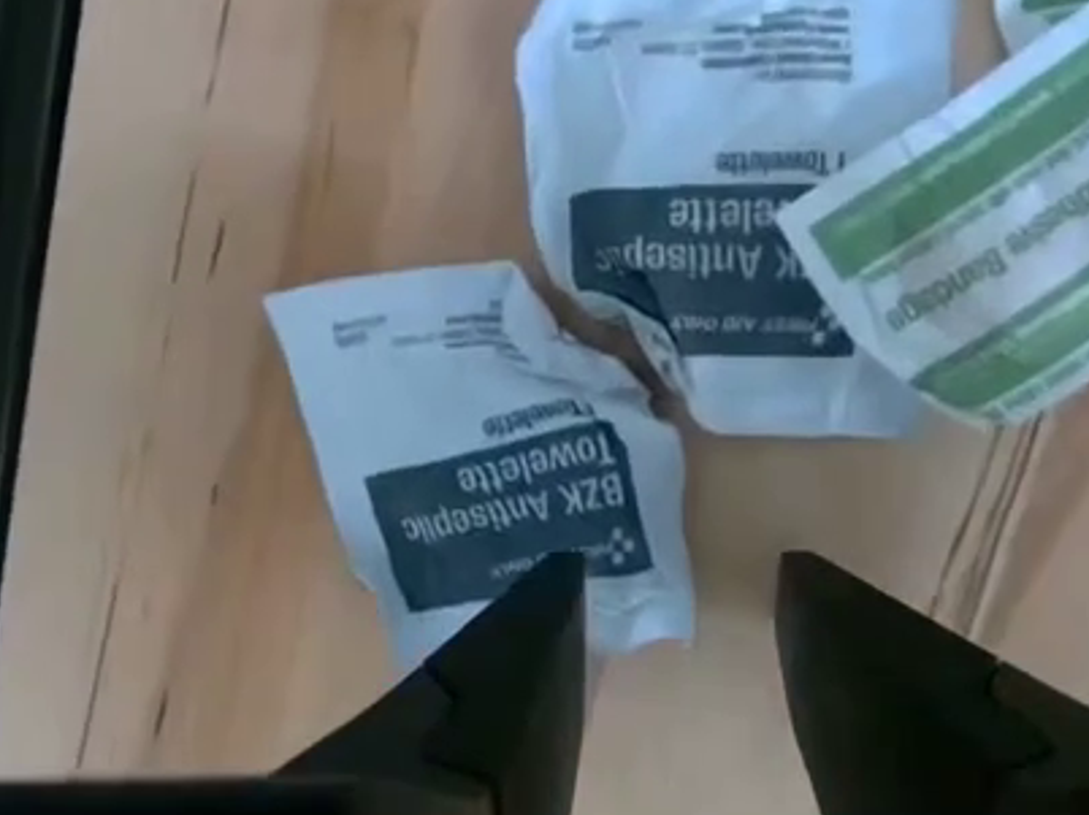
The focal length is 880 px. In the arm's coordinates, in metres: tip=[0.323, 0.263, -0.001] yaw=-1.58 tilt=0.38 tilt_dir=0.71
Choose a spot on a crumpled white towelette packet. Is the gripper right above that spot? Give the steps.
Crumpled white towelette packet: at (494, 488)
Going straight down, the gripper lands at: (691, 582)
Error right in the image ≈ -0.024 m
Error up in the image ≈ 0.011 m
Image right, in the arm's axes = (cos(yaw), sin(yaw)) = (cos(-1.58), sin(-1.58)) = (-0.009, -1.000)
Image up, in the arm's axes = (-sin(yaw), cos(yaw)) = (1.000, -0.009)
Move = error right × image right + error up × image up = -0.024 × (-0.009, -1.000) + 0.011 × (1.000, -0.009) = (0.011, 0.024) m
Target = tip + move = (0.323, 0.263) + (0.011, 0.024) = (0.334, 0.287) m
Distance to move = √(0.011² + 0.024²) = 0.026 m
Lined up (within 0.02 m)? 0.026 ≥ 0.02, so no
